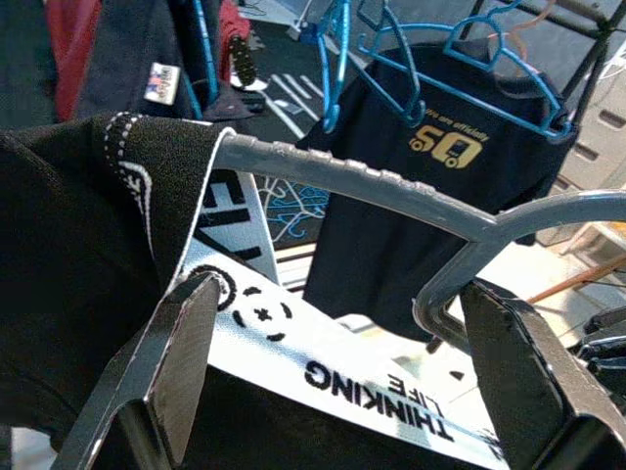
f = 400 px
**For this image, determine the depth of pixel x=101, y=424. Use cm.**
Roughly 6.3cm.

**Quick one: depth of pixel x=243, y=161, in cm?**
10.5cm or so.

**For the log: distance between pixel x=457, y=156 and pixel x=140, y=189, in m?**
The distance is about 0.669m.

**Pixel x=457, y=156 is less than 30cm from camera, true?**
no

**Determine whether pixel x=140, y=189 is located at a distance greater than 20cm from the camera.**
no

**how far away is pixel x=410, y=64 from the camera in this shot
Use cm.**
It's roughly 41.1cm from the lens.

